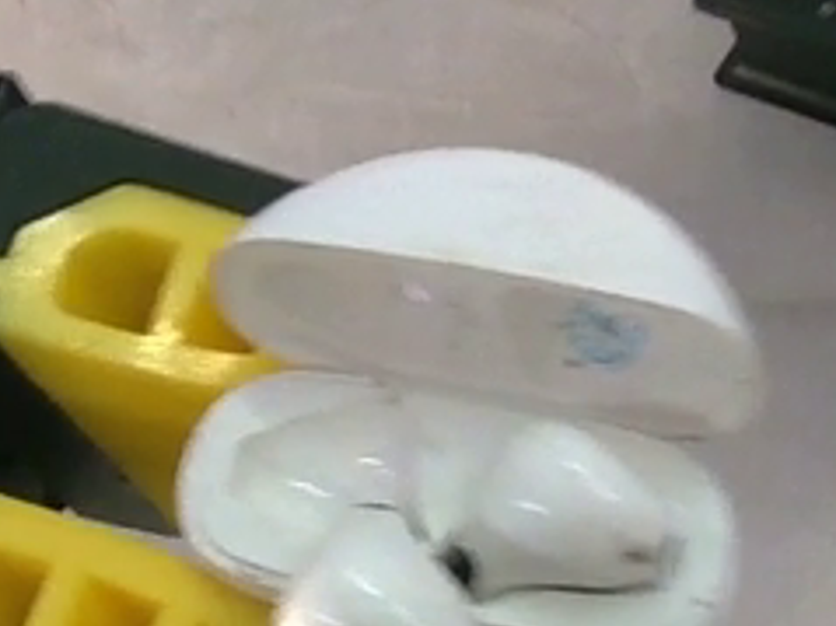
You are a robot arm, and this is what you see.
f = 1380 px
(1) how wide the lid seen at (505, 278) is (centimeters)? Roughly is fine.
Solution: Just about 2 centimeters.
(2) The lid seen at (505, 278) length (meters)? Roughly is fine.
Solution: Around 0.04 meters, longest side.
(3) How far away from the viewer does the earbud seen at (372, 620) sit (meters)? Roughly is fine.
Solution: It's roughly 0.10 meters from the lens.
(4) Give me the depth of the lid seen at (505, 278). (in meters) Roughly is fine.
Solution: Somewhere near 0.11 meters.
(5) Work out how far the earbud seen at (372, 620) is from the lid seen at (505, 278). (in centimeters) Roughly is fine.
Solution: About 3 centimeters.
